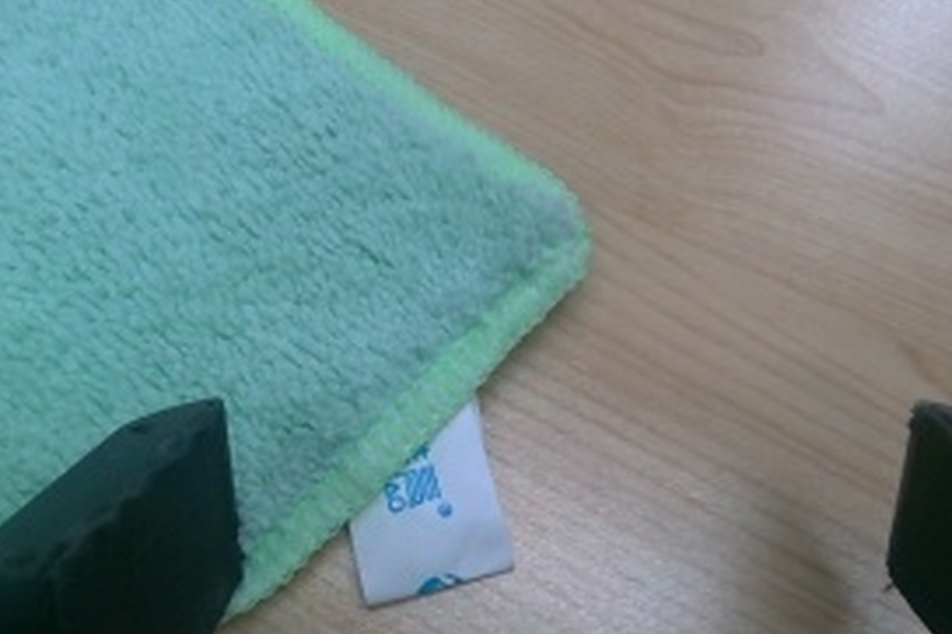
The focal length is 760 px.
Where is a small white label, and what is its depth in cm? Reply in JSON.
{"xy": [435, 527], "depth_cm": 10.3}
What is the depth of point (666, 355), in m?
0.12
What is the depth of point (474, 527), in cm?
10.4
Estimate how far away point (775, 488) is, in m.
0.11
